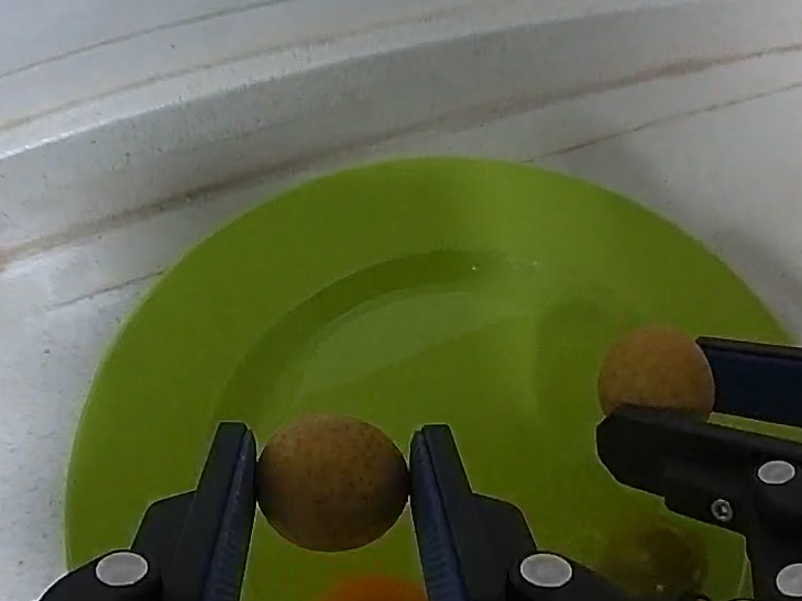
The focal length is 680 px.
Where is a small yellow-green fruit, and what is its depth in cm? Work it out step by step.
Pixel: (330, 480)
Edges: (332, 414), (332, 551)
Span in the image = 551 − 414 = 137 px
Physical span ≈ 2.4 cm
Distance from the camera = focal length × physical span / span in the image = 680 × 2.4 / 137 = 11.9 cm
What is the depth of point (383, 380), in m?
0.193
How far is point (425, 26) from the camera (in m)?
0.233
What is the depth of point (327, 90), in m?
0.232
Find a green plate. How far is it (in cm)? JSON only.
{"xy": [404, 297], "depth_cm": 20.9}
